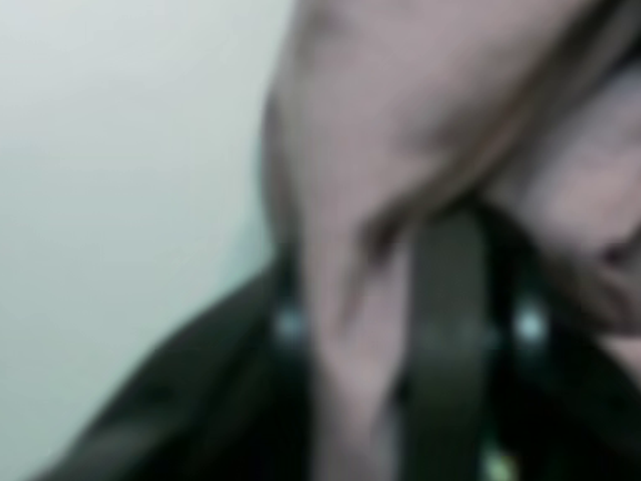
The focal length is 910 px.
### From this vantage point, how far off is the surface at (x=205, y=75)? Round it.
The surface at (x=205, y=75) sits about 13 centimeters away.

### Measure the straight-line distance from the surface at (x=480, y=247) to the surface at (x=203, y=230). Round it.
Roughly 4 centimeters in a straight line.

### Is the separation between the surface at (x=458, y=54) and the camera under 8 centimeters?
no

